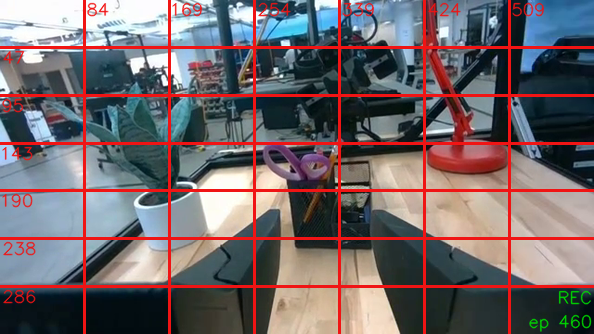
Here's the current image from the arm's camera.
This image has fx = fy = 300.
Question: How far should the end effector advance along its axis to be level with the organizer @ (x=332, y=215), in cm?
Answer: Approximately 25.5 centimetres.

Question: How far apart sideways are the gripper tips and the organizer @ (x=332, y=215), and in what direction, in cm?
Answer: Right: 3.2 centimetres.

